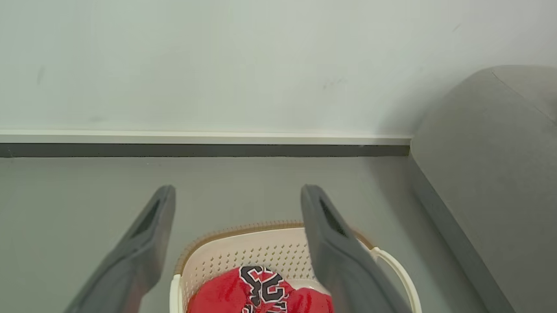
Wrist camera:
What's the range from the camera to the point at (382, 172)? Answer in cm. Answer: About 84.4 cm from the camera.
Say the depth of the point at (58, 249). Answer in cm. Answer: Somewhere near 47.5 cm.
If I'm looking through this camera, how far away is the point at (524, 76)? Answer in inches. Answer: I'd say 23.9 in.
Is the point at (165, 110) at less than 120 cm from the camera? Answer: Yes.
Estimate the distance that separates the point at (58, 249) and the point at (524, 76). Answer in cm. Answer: Just about 85.9 cm.
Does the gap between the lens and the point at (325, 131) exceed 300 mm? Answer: Yes.
